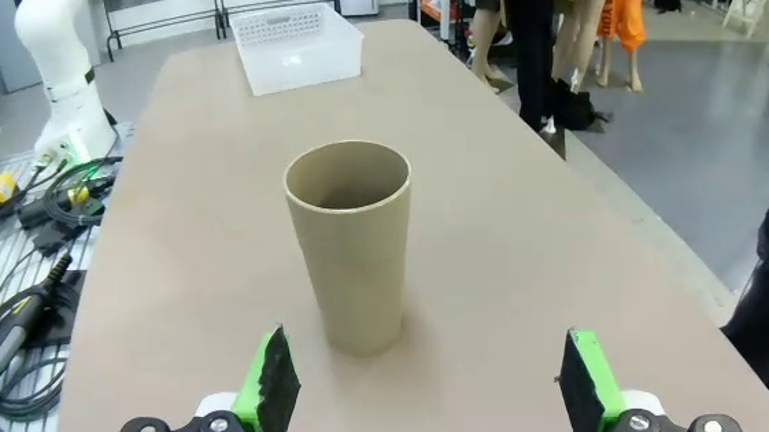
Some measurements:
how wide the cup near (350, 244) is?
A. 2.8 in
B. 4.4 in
A
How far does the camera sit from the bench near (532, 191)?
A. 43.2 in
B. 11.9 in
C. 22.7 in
C
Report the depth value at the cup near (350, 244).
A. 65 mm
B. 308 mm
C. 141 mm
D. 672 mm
B
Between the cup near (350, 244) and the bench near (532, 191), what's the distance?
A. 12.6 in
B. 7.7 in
A
